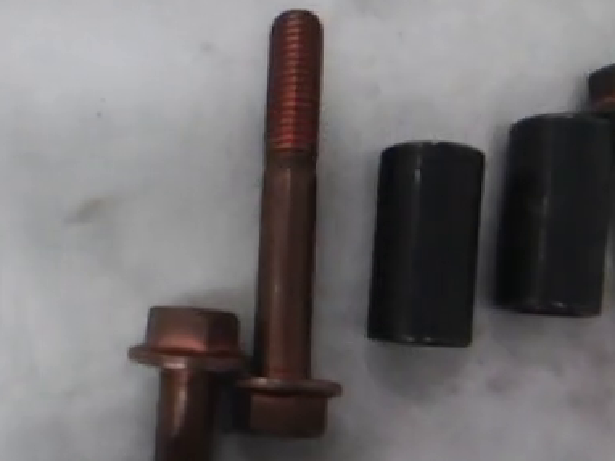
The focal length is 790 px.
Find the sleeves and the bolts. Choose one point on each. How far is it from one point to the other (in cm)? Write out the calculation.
Sleeves: pixel (427, 245), depth ≈ 13.6 cm
Bolts: pixel (287, 221), depth ≈ 13.7 cm
Gap across the image ≈ 2.4 cm
Depth gap = 13.7 - 13.6 = 0.1 cm
Straight-line distance = √(gap across the image² + depth gap²) = √(2.4² + 0.1²) = 2.4 cm
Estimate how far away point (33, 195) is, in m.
0.14
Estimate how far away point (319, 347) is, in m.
0.15
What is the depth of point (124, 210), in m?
0.14
